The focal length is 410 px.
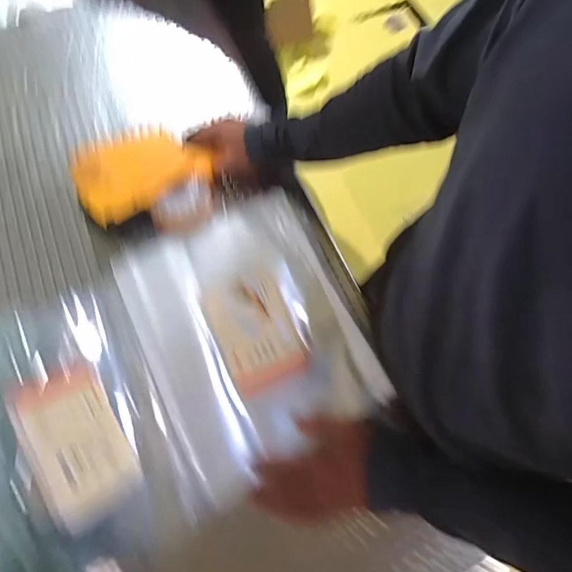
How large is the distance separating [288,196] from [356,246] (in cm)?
12.0

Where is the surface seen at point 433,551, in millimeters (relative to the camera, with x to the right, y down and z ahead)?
(160, 281, 468)

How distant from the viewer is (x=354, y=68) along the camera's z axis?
189.2 cm

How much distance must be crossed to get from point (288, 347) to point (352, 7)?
1986mm

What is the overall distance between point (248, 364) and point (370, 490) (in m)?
0.191

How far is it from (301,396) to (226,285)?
0.547 ft

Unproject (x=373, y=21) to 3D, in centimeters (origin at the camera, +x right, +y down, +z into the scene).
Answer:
(44.4, -134.1, 191.3)

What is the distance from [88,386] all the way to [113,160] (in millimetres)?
287

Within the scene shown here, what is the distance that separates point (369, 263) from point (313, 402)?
206mm

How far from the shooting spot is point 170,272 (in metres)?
0.594

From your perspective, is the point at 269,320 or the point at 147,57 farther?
the point at 147,57

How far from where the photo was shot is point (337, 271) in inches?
22.04

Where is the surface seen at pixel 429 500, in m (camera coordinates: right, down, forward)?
(0.145, 0.211, 0.431)

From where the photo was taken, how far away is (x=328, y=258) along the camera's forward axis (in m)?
0.563

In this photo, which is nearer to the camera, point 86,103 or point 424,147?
point 424,147

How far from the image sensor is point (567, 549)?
35.8cm

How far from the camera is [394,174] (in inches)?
18.61

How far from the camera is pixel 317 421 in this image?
1.622 ft

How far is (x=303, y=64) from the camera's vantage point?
68.56 inches

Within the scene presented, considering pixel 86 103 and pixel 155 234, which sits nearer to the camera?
pixel 155 234

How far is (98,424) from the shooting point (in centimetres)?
49.8

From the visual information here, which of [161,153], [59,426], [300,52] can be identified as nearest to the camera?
[59,426]

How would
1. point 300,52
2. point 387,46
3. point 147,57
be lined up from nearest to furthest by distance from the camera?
point 147,57, point 300,52, point 387,46
